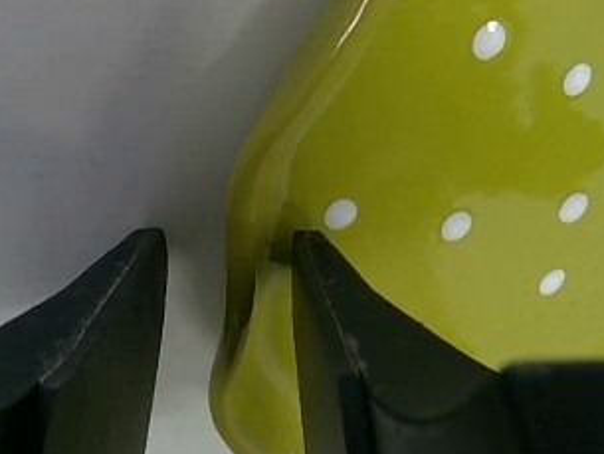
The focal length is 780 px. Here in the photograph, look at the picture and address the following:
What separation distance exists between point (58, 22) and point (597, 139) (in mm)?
115

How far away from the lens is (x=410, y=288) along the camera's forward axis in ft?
0.562

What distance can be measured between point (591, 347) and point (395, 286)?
71 millimetres

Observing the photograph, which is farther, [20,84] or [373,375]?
[20,84]

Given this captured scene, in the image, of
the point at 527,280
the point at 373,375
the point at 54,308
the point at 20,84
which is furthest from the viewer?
the point at 527,280

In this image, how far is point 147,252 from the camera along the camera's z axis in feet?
0.424

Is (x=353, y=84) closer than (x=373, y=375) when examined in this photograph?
No

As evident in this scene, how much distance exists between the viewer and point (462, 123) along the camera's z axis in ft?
0.502

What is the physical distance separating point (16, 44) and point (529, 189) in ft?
0.358

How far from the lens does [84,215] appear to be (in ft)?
0.459

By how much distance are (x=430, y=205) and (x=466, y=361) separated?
3.06 inches

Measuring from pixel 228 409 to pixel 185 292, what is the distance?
24 millimetres

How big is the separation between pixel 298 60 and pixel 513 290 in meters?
0.081

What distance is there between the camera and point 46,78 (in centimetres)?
12.4

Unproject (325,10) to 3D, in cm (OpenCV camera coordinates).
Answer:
(0.4, -3.9, 13.6)

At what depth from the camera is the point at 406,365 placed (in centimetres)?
8.4

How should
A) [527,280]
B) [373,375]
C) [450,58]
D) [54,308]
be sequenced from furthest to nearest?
1. [527,280]
2. [450,58]
3. [54,308]
4. [373,375]

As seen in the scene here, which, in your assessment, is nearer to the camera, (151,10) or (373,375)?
(373,375)

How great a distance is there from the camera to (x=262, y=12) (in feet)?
0.436

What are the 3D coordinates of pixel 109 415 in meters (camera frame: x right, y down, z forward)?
(-0.025, 0.024, 0.100)

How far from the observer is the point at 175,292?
0.158 metres

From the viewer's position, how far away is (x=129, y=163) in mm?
138

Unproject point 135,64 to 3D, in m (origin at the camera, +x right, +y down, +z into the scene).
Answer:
(-0.028, -0.028, 0.129)
